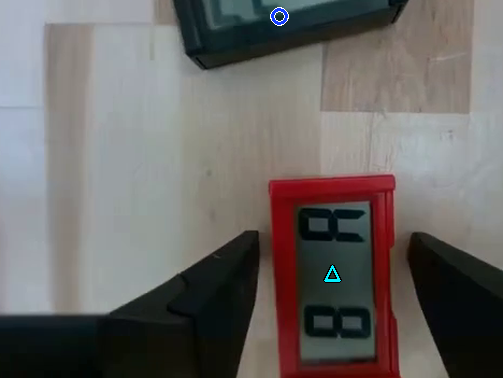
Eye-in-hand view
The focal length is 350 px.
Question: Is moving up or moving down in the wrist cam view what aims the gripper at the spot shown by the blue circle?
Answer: Up in the wrist-cam view.

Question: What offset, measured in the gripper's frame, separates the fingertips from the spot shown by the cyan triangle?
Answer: 0.2 cm to the left, 0.0 cm down and 1.5 cm back, relative to the hand.

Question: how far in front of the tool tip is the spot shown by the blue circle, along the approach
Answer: 1.0 cm from the fingertips.

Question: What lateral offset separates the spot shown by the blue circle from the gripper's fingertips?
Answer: Roughly 1.6 cm to the left for the spot shown by the blue circle.

